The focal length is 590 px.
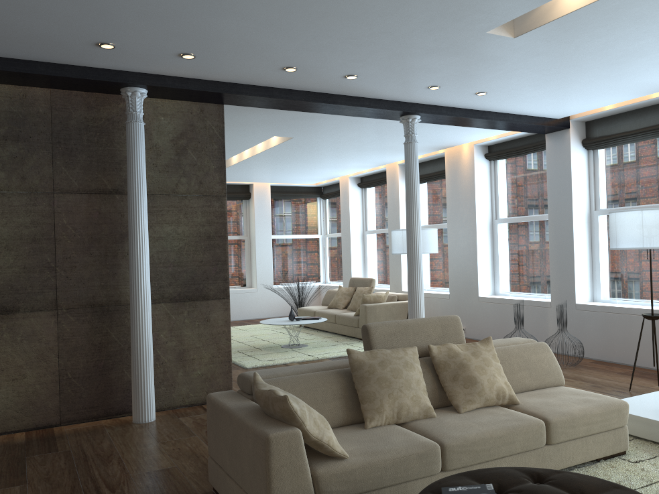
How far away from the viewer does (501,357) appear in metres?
4.21

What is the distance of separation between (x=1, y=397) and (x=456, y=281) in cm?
664

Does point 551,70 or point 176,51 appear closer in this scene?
point 176,51

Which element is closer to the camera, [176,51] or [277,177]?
[176,51]

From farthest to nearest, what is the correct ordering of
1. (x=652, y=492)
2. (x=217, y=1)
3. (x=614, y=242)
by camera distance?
(x=614, y=242)
(x=217, y=1)
(x=652, y=492)

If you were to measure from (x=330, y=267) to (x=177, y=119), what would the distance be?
28.6 ft

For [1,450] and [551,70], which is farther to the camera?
[551,70]

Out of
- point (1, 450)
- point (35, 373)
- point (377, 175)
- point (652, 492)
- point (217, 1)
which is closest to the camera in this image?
point (652, 492)

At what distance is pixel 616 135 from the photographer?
7.13 metres

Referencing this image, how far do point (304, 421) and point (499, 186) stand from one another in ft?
23.2

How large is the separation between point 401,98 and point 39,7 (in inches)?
140

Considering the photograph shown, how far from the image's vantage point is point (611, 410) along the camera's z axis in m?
3.82

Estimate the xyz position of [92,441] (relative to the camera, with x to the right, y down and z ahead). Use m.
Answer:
(-1.85, 1.52, 4.65)

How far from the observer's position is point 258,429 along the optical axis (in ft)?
9.32

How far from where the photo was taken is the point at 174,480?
12.4 ft

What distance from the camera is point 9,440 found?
4.77m

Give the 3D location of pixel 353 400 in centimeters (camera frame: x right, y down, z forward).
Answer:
(15, 92, 357)

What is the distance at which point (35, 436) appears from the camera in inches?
190

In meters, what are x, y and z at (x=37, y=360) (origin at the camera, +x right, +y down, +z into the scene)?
(-2.47, 0.96, 5.04)

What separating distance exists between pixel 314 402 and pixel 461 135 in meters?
5.78

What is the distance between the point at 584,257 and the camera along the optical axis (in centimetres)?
758

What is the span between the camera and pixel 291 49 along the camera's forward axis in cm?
460

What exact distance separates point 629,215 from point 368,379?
3336 mm
